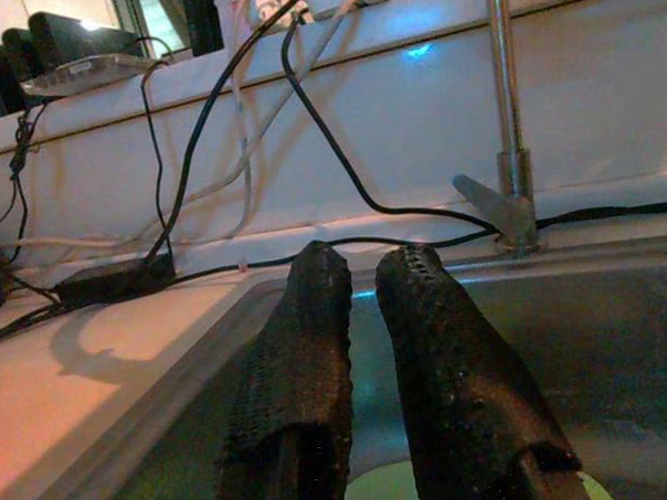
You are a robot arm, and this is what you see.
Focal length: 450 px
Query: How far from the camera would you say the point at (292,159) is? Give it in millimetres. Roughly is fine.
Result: The depth is 468 millimeters.
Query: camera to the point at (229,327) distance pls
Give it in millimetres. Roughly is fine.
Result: Its depth is about 383 millimeters.
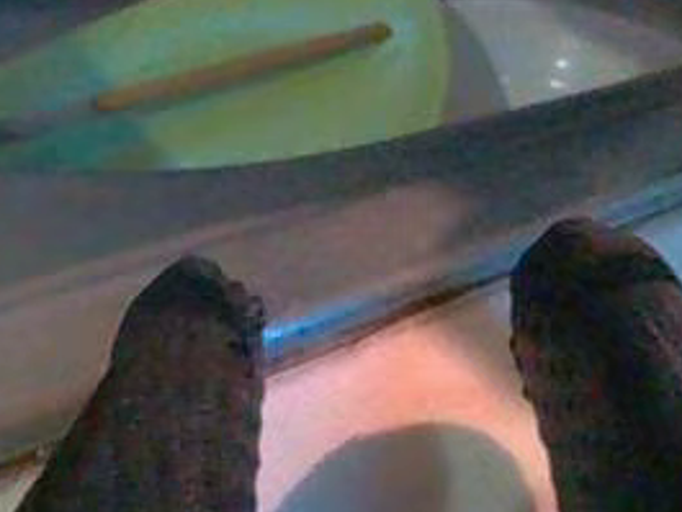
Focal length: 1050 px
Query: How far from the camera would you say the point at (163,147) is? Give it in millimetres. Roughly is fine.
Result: The depth is 391 millimeters.
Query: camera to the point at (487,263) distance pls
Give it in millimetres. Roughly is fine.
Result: Its depth is about 132 millimeters.
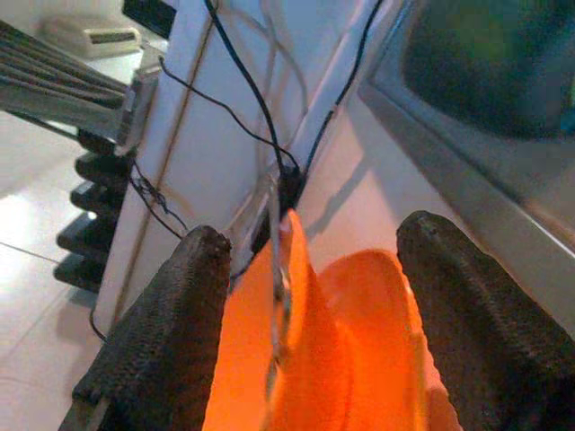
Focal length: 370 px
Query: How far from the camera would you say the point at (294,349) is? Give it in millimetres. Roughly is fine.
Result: The depth is 139 millimeters.
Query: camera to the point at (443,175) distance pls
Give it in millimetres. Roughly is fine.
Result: Its depth is about 192 millimeters.
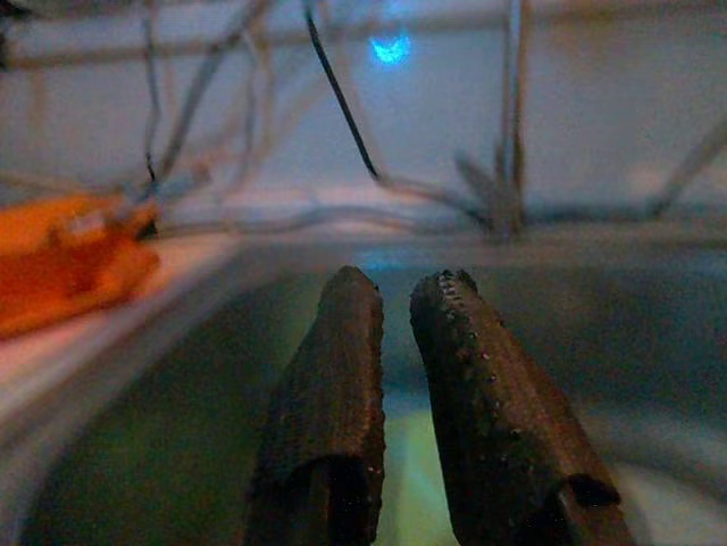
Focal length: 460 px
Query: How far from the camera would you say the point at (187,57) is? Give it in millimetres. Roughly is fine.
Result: The depth is 465 millimeters.
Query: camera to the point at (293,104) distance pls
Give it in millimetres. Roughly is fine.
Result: Its depth is about 472 millimeters.
